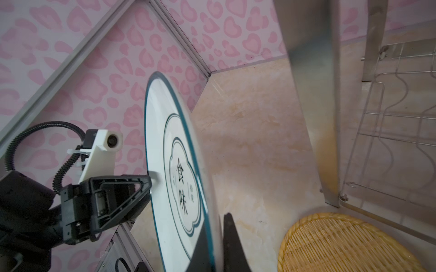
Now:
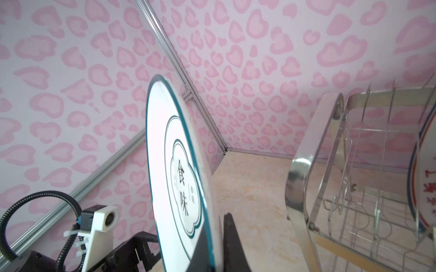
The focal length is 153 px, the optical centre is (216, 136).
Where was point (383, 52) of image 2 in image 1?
out of view
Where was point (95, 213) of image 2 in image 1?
moved
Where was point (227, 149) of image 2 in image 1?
[210, 74]
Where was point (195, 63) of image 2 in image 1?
out of view
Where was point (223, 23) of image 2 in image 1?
out of view
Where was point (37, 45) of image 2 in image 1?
out of view
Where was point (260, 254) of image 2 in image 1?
[251, 171]
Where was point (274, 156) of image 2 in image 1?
[266, 61]
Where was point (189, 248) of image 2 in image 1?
moved
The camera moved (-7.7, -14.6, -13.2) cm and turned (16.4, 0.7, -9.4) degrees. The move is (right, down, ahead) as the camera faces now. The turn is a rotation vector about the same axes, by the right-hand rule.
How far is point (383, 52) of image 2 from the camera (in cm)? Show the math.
Match in image 1: out of view, so can't triangulate
Estimated depth ≈ 35.5 cm
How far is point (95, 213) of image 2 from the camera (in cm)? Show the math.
Match in image 1: it moved, so can't triangulate
Estimated depth ≈ 24.5 cm
